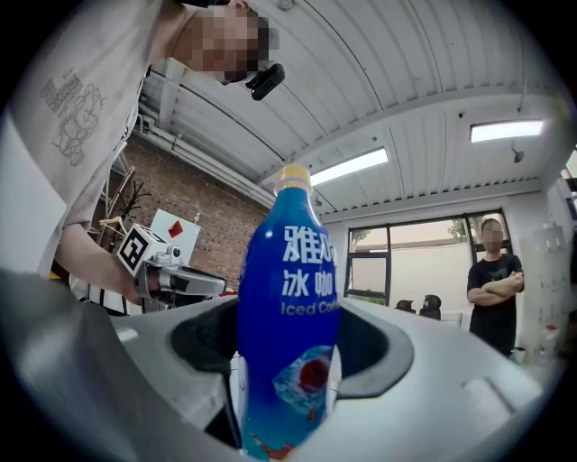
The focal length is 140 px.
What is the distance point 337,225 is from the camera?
339.1 cm

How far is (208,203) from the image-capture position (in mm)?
2115

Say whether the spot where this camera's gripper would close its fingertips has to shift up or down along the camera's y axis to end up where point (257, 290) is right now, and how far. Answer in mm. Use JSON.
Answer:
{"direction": "up", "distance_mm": 22}

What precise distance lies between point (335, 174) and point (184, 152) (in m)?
2.259

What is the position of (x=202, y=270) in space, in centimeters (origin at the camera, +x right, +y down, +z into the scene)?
(-141.9, 65.1, 193.9)

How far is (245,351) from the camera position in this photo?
0.206ft

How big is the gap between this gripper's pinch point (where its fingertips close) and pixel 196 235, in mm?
1717

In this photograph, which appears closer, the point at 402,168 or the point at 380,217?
the point at 402,168

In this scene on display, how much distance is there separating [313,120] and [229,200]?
1913 mm

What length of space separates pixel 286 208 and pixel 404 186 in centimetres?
288.1

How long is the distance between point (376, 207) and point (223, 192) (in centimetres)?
313.7

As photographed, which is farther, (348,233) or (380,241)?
(348,233)

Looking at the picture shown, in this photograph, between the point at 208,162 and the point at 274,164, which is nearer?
the point at 208,162

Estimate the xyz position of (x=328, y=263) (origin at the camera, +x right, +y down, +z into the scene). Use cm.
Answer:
(2.2, 1.9, 7.5)

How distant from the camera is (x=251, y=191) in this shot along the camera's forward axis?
7.996 feet

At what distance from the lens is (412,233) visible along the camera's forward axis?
2.276m

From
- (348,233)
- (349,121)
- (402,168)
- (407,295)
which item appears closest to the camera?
(349,121)

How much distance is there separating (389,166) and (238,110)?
2.286 m

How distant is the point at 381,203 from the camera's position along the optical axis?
257.0cm

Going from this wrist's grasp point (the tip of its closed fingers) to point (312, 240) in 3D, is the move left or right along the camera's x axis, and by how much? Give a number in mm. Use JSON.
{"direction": "right", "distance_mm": 19}

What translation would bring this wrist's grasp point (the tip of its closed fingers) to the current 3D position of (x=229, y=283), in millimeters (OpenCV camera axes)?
(-1075, 908, 2120)

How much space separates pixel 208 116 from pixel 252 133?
2.304 ft

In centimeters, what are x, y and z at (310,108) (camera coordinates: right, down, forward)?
(23.7, -139.0, 124.2)

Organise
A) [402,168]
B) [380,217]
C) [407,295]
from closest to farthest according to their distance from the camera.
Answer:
[402,168] < [407,295] < [380,217]

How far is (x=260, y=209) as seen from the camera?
2882 millimetres

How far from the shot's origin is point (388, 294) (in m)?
2.189

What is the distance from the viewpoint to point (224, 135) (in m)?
1.738
